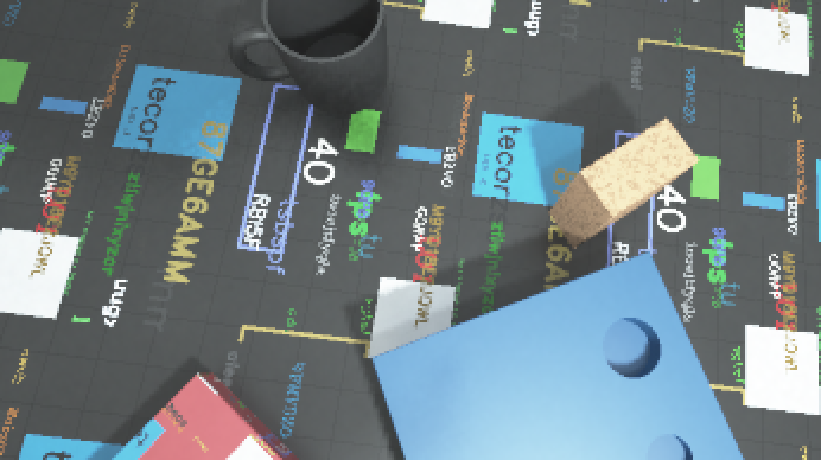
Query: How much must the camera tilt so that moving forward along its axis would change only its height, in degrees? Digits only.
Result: 13
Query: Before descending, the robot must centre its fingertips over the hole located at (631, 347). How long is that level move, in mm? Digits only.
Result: 109
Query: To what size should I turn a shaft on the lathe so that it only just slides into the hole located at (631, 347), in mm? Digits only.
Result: 34
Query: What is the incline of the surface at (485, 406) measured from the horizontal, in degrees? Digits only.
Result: 0
